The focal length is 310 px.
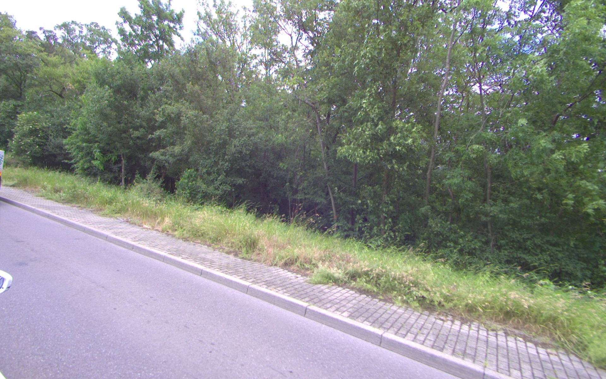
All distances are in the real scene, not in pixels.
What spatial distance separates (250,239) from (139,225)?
3.64 m

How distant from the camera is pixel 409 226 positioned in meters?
11.1

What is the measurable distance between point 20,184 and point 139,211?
9.12 metres

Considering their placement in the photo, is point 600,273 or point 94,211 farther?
point 94,211

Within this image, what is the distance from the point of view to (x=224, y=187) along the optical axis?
13835mm

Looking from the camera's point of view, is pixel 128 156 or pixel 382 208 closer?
pixel 382 208

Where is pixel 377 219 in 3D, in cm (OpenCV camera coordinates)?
(267, 78, 1148)

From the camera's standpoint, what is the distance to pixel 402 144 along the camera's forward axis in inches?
348

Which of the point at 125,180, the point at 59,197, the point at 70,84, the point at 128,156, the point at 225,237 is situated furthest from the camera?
the point at 70,84

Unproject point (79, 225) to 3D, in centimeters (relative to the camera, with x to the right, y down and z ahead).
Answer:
(-534, 62, 738)

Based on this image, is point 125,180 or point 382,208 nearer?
point 382,208

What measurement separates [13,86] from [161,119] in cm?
2005

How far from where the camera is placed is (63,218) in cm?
787

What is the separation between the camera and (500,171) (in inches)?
387

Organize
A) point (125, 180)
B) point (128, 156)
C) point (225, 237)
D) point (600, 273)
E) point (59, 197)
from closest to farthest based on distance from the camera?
point (225, 237) < point (600, 273) < point (59, 197) < point (128, 156) < point (125, 180)

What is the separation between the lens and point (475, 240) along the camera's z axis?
9.73m

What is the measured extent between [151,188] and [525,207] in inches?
604

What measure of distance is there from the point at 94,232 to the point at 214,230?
2575 millimetres

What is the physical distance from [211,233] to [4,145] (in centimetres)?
2738

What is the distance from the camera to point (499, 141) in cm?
805

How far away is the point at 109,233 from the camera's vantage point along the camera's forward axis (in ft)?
22.5

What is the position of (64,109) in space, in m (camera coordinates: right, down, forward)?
(-17.36, -6.16, 22.57)

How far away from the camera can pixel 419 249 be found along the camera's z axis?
10.8 metres
